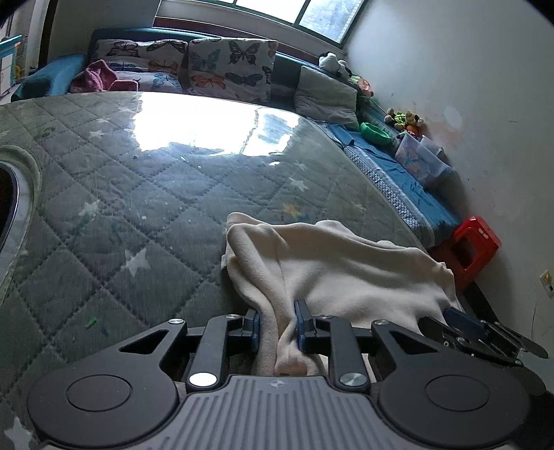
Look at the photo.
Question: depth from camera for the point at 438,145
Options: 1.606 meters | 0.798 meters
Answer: 1.606 meters

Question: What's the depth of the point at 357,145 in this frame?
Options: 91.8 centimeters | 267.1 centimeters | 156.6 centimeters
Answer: 156.6 centimeters

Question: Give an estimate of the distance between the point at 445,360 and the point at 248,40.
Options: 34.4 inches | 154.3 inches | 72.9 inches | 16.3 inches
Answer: 72.9 inches

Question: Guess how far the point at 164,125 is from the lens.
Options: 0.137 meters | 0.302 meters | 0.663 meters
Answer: 0.302 meters

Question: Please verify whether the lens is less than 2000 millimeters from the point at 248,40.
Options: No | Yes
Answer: Yes

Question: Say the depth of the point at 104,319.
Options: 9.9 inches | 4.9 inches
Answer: 4.9 inches

